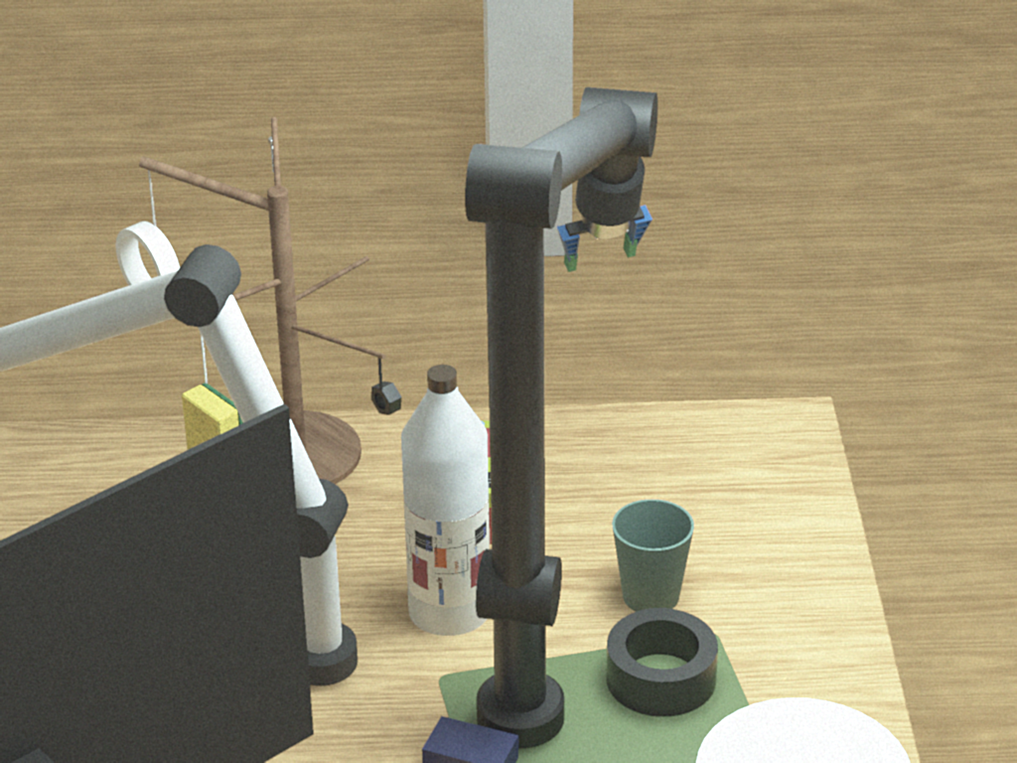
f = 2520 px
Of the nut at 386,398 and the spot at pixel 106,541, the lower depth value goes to the spot at pixel 106,541.
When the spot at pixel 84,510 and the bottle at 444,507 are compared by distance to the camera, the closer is the spot at pixel 84,510.
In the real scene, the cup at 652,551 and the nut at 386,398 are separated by 0.34 m, point to point.
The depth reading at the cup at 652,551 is 2.63 m.
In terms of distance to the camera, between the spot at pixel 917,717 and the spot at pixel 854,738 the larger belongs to the spot at pixel 917,717.
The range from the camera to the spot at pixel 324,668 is 2.59 m.
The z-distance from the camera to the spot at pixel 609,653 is 2.57 m.
